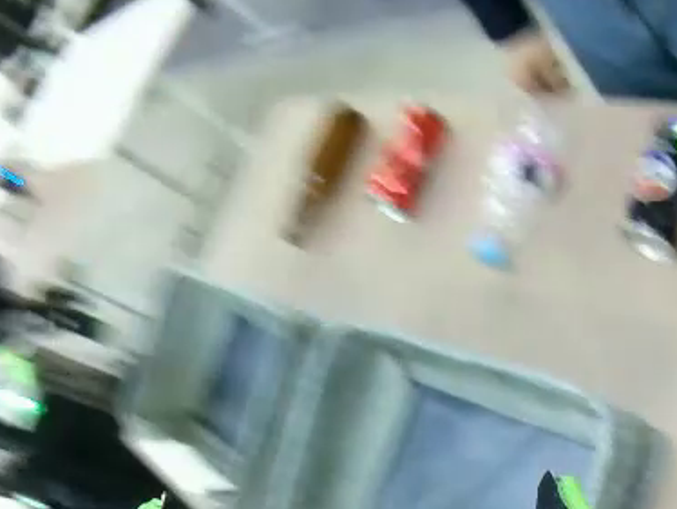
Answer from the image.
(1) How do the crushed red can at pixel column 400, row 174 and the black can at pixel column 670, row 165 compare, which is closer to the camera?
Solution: The black can.
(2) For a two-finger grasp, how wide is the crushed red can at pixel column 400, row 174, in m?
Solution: 0.06 metres.
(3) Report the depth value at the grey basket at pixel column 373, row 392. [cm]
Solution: 63 centimetres.
